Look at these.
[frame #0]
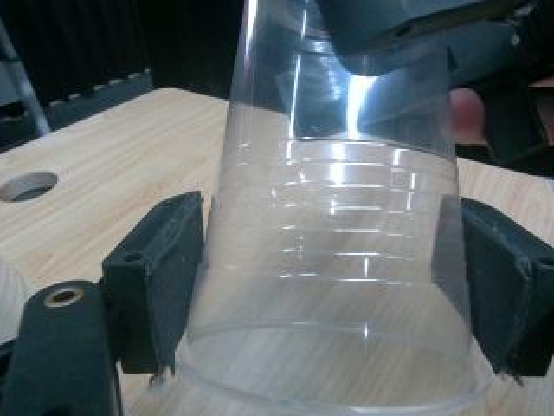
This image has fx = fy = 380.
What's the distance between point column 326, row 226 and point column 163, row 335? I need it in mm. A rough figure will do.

41 mm

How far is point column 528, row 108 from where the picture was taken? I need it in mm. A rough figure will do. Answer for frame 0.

127 mm

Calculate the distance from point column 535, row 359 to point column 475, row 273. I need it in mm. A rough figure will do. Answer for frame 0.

21 mm

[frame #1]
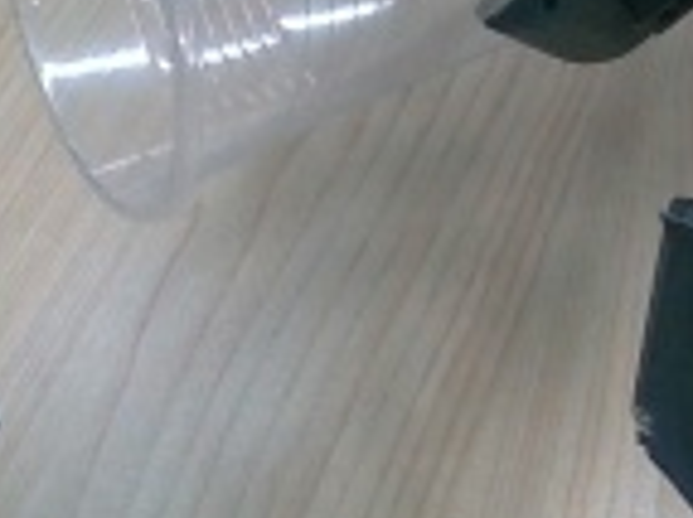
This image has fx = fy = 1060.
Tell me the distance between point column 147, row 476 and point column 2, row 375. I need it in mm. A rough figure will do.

44 mm

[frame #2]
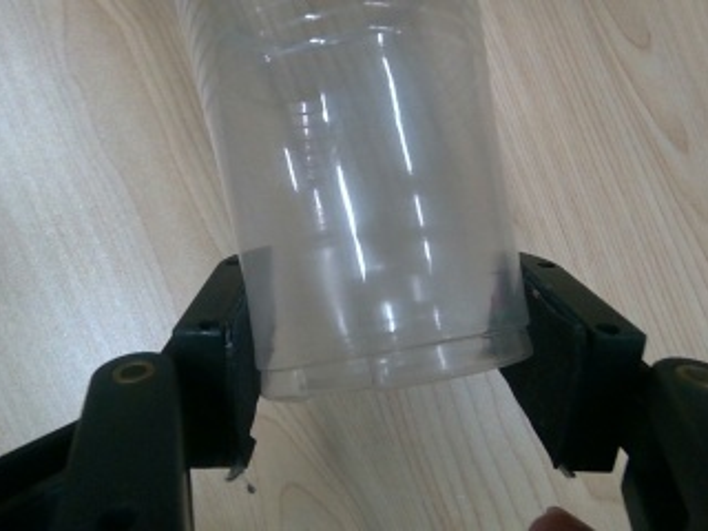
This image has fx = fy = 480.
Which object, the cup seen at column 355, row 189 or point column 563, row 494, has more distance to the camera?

Point column 563, row 494

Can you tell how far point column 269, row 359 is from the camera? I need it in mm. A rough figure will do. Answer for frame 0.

71 mm

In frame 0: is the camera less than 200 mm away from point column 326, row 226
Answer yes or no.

Yes

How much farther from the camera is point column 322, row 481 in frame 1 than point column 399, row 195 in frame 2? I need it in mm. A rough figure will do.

142 mm

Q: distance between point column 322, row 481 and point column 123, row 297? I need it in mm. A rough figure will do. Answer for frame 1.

66 mm

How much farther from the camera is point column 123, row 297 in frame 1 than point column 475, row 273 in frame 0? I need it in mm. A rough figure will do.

160 mm

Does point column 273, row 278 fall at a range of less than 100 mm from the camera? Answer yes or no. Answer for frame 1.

No

